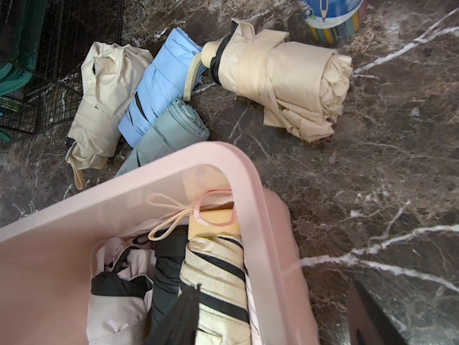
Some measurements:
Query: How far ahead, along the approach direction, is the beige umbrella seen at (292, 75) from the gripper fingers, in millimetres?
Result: 166 millimetres from the fingertips.
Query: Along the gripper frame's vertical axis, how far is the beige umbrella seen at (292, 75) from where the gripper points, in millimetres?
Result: Go 56 millimetres up.
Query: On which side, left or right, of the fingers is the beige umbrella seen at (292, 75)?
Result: Looks like right.
